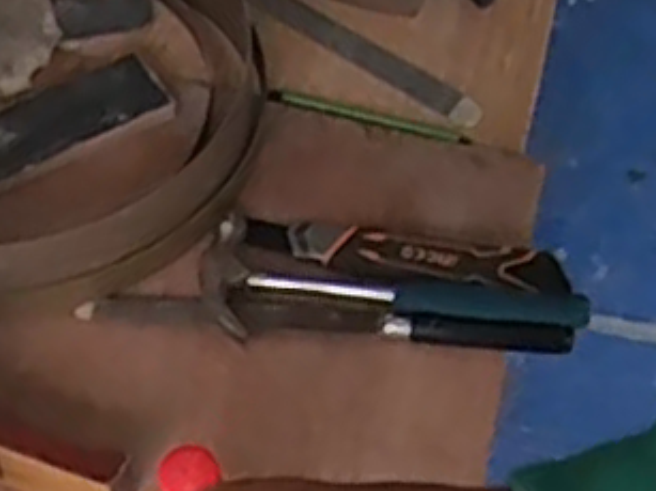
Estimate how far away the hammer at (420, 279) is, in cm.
86.3
